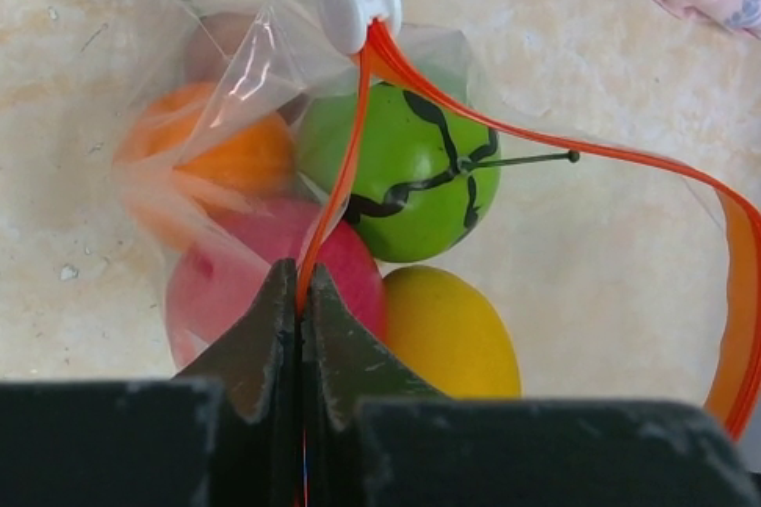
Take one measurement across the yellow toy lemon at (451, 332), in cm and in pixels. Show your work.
Actual span ≈ 4.7 cm
Edge pixels: (385, 332), (506, 332)
Apparent span = 506 - 385 = 121 px
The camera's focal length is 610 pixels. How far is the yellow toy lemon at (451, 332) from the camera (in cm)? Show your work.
Distance = focal length × actual span / apparent span = 610 × 4.7 / 121 = 23.7 cm
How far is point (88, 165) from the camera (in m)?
0.312
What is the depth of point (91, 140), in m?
0.311
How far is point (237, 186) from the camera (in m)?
0.230
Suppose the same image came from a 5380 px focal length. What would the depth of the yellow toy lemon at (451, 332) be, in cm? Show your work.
Distance = focal length × actual span / apparent span = 5380 × 4.7 / 121 = 209.0 cm
